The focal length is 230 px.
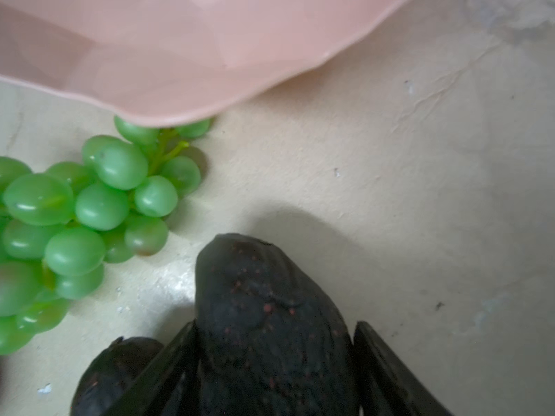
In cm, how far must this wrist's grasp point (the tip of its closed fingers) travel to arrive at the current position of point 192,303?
5.7

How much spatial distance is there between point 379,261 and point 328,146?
0.197 ft

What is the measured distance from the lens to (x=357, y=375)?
77 millimetres

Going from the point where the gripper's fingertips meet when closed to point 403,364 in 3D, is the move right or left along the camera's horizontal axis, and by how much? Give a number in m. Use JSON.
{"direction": "right", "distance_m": 0.036}

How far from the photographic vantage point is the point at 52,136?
145mm

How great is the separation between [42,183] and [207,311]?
0.076 meters

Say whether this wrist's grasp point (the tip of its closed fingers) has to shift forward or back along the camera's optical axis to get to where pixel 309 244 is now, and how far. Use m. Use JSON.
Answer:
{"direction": "forward", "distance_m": 0.026}

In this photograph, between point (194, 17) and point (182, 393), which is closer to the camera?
point (182, 393)

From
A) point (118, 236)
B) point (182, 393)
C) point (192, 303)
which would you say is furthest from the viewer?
point (192, 303)

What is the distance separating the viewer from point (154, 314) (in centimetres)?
13.2

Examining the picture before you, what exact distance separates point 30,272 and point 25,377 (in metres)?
0.105

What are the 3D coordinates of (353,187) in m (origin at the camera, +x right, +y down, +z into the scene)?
(0.039, -0.010, 0.119)

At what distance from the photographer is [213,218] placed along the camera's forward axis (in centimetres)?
12.8

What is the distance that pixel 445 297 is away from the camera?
112 millimetres

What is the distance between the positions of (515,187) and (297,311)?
0.119 m

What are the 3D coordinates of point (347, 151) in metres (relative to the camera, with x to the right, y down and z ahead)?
(0.036, -0.027, 0.120)

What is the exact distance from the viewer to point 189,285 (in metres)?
0.129

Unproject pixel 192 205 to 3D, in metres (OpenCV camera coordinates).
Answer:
(-0.047, -0.001, 0.130)

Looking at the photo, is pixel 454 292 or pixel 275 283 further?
pixel 454 292

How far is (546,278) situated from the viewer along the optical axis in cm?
10.7

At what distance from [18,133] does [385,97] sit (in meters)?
0.222

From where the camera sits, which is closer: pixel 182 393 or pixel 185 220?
pixel 182 393

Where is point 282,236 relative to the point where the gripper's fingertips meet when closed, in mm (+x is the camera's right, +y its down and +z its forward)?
(4, -36, 28)

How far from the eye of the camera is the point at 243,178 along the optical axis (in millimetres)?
126

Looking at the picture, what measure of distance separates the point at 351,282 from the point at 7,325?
0.164 meters

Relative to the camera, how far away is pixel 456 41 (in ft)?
0.378

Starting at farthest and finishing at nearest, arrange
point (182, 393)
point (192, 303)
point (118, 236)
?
point (192, 303), point (118, 236), point (182, 393)
